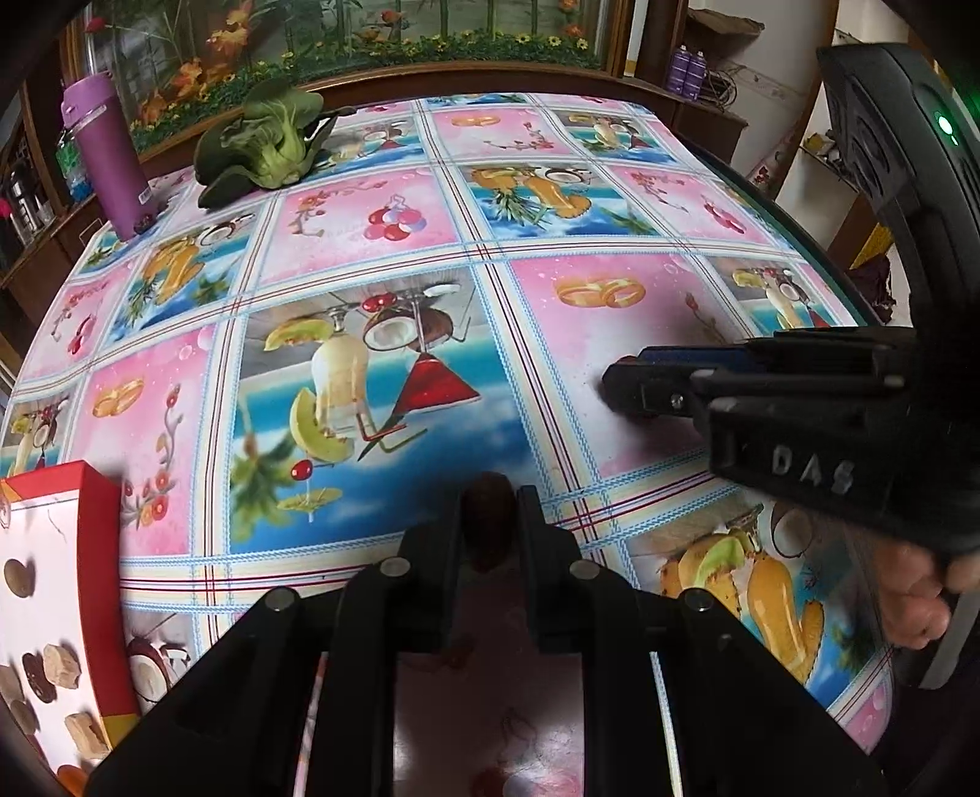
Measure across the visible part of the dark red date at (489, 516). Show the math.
Physical size: about 3.2 cm
Opposite edges: (489, 471), (489, 571)
Size in the image = 571 - 471 = 100 px
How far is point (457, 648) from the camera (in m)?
0.10
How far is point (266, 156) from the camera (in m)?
0.21
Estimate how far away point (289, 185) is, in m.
0.25
